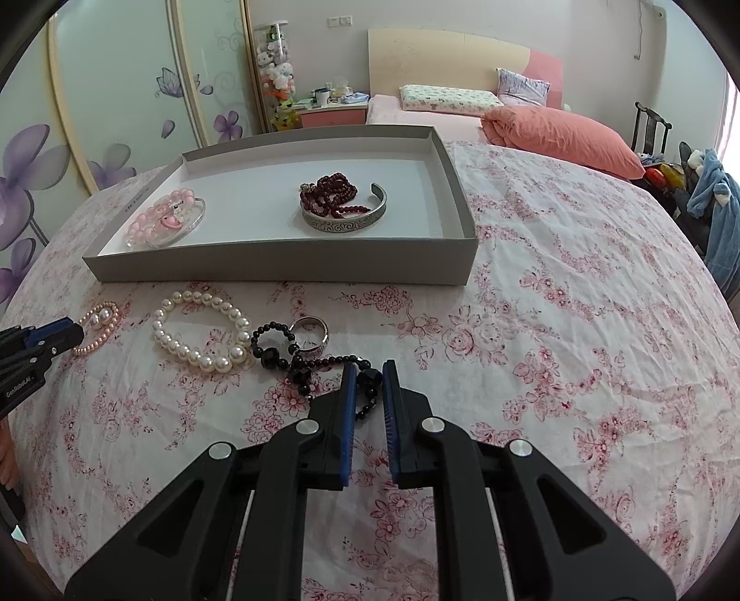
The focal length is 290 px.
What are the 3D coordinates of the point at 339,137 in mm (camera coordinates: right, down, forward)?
(-34, -185, 286)

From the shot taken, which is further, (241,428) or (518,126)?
(518,126)

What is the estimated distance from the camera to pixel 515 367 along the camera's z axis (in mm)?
129

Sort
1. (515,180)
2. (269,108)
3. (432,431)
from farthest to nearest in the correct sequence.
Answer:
(269,108) → (515,180) → (432,431)

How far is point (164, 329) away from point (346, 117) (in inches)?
76.51

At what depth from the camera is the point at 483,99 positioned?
1.399 m

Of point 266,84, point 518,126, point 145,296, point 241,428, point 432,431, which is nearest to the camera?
point 432,431

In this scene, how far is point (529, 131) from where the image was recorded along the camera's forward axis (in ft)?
2.675

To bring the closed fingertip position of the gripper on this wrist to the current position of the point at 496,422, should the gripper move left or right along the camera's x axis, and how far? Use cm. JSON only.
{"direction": "right", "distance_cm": 5.7}

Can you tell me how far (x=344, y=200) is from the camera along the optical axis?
0.223 metres

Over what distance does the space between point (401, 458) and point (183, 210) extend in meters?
0.278

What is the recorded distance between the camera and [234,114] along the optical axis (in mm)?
1505

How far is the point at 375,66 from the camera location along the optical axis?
1.534 meters

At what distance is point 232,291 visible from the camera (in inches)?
6.70

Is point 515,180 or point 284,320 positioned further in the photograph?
point 515,180

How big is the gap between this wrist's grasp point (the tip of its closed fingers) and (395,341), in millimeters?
24

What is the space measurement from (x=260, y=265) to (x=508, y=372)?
149 mm

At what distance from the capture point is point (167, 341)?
0.139m

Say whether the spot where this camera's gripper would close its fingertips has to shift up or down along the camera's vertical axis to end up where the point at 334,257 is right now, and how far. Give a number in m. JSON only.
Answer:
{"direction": "up", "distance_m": 0.059}

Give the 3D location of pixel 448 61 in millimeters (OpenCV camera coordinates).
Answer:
(566, -1705, 1448)

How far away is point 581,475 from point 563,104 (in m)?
2.626

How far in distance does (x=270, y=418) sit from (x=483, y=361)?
10.7 cm

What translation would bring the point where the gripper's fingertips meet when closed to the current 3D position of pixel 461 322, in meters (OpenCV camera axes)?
(0.049, -0.024, 0.020)

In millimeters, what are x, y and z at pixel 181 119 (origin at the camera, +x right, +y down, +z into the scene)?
(-1008, -965, 1047)

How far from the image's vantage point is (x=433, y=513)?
0.293 ft

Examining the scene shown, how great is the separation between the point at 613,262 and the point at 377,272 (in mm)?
205

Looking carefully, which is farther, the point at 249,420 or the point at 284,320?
the point at 284,320
